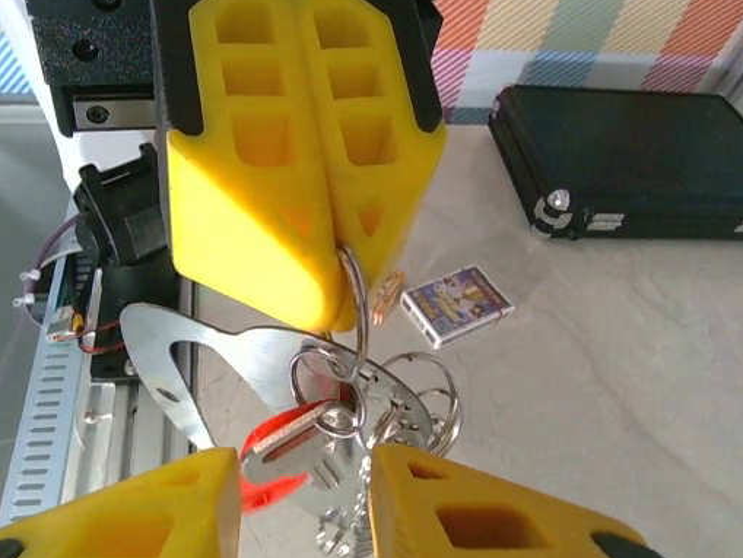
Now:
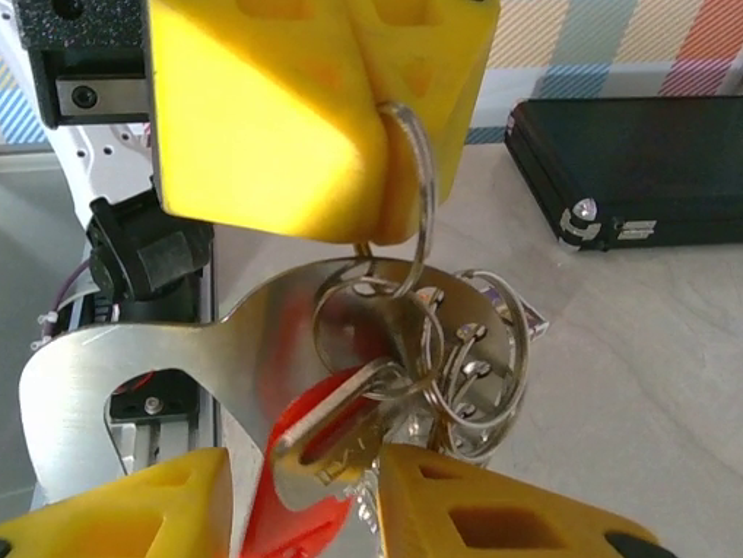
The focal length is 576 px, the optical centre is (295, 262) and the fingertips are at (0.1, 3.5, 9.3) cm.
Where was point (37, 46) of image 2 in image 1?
[57, 82]
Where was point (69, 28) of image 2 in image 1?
[86, 68]
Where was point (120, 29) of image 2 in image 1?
[131, 68]
